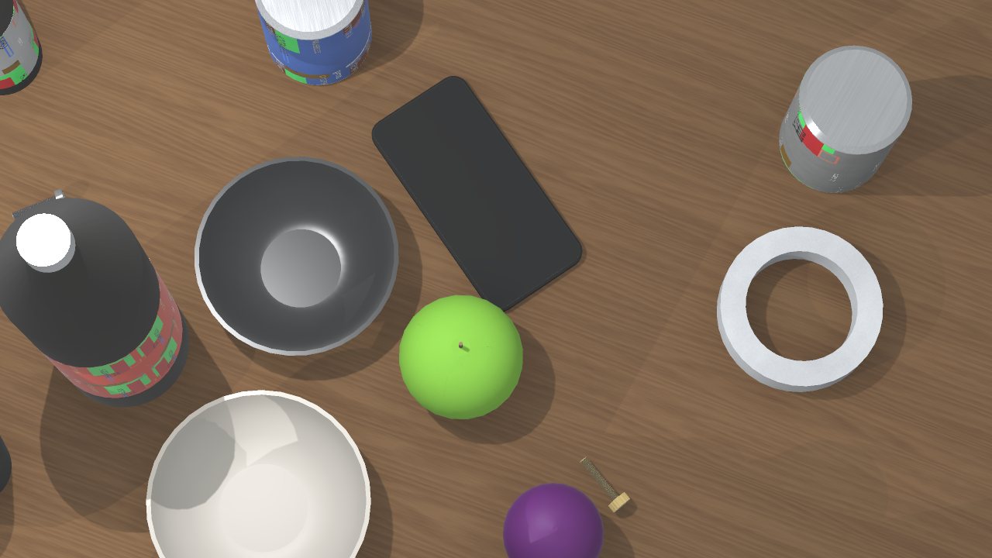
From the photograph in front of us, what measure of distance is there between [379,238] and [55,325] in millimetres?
303

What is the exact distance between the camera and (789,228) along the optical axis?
159.0 cm

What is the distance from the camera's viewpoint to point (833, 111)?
151.8 centimetres

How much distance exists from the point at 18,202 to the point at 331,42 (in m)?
0.254

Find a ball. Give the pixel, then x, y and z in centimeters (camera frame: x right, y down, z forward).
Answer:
(553, 524), at (3.7, 15.8, 150.3)

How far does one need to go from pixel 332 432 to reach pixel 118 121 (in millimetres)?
274

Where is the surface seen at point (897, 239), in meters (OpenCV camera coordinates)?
(0.278, -0.028, 1.614)

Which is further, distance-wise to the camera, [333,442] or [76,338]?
[333,442]

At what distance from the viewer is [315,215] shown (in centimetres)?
160.7

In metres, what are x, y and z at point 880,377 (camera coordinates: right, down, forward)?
(0.263, 0.067, 1.593)

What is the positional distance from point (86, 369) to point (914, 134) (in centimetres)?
59.8

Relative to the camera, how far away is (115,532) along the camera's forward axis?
1.565 metres

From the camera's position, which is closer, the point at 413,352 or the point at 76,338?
the point at 76,338

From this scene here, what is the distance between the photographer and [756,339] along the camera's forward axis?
1.573 m

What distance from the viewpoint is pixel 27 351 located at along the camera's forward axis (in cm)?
159.1

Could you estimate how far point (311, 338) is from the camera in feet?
5.167

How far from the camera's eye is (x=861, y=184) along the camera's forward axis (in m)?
1.615

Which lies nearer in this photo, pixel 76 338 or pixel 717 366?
pixel 76 338
